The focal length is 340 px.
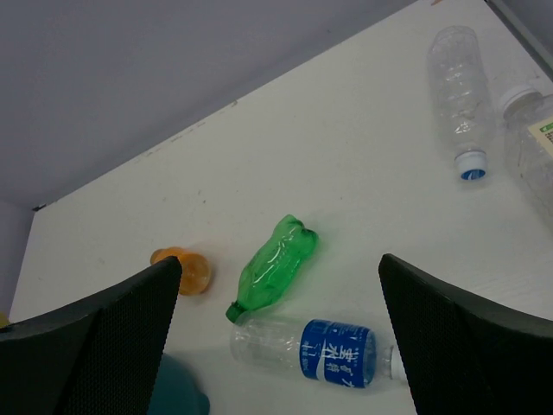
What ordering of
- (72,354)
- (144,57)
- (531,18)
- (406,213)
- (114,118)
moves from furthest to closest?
(114,118), (144,57), (531,18), (406,213), (72,354)

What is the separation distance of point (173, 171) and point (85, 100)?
22.5 centimetres

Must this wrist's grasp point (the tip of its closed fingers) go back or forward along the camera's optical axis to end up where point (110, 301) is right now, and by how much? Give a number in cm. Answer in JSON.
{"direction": "back", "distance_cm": 5.7}

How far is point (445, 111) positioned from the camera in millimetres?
435

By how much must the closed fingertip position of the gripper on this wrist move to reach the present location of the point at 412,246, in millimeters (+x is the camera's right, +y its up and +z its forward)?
(159, -23, 263)

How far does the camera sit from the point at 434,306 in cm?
9.6

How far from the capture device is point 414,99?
49.4 centimetres

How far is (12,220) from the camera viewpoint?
0.895m

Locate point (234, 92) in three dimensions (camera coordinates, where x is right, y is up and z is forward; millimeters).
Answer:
(-101, 247, 698)

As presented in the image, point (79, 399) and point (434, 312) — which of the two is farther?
point (434, 312)

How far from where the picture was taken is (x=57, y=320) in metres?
0.078

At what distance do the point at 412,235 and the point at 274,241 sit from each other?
0.572 ft

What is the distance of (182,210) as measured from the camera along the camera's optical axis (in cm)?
63.2

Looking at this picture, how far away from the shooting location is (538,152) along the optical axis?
1.064 ft

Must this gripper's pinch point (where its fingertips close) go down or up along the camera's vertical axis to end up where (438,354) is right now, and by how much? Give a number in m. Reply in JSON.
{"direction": "down", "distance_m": 0.022}

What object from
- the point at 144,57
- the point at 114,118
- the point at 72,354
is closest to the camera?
the point at 72,354

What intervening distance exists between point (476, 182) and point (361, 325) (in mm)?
220

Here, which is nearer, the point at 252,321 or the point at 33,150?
the point at 252,321

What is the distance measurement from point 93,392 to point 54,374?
1.8 centimetres

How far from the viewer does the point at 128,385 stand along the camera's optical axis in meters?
0.098

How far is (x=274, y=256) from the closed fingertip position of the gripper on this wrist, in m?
0.294

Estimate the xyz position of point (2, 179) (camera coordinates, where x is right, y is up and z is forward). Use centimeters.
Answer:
(-69.1, 8.2, 82.5)

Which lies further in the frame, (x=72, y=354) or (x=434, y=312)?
(x=434, y=312)

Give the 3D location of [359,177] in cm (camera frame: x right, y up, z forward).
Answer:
(10.8, 5.0, 48.6)

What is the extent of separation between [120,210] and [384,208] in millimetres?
554

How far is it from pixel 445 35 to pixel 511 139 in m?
0.179

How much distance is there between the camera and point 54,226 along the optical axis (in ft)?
2.716
